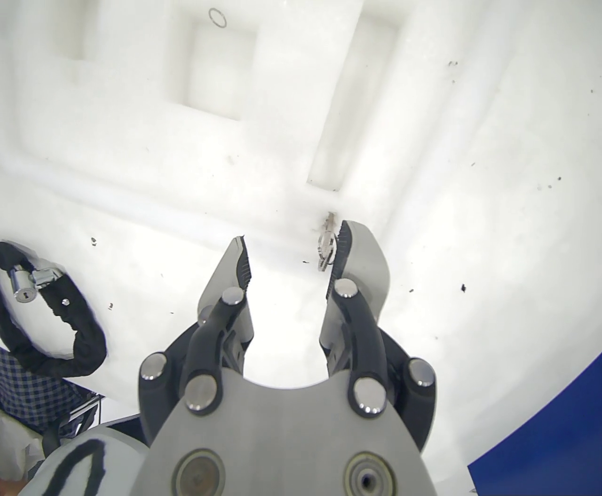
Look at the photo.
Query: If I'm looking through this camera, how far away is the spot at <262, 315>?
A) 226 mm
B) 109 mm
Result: A
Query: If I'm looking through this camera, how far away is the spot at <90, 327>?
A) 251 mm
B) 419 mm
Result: A
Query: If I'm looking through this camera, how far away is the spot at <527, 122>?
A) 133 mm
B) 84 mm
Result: A
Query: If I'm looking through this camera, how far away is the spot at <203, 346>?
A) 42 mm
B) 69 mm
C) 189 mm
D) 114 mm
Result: B
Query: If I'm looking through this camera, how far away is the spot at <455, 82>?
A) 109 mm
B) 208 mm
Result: A
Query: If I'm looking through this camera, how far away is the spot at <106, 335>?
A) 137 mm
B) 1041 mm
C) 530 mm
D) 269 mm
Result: D
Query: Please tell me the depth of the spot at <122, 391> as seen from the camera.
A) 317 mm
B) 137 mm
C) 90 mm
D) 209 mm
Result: A
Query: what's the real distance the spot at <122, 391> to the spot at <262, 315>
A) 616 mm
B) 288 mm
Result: B
